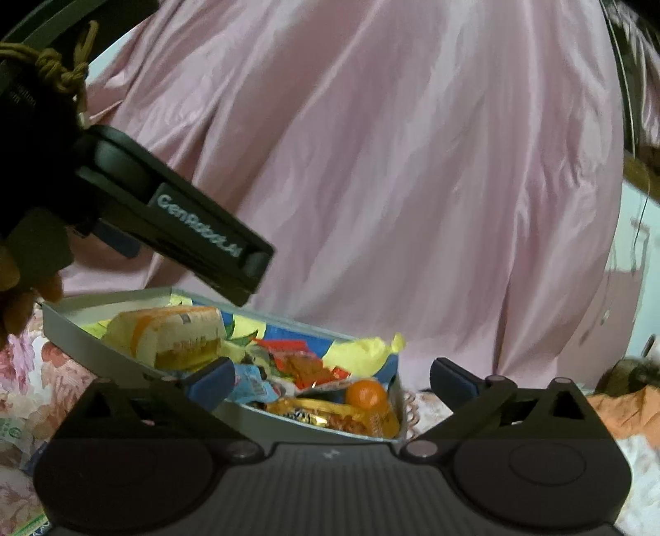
> Could you estimate how far the orange ball seen at (367, 394) is from the camera? (in cm)
24.3 cm.
> closest to cam between the light-blue pouch seen at (252, 386) and the red snack packet seen at (305, 367)?
The light-blue pouch.
> Need depth of the grey tin tray seen at (78, 334) from the camera. (in cm)
18.6 cm.
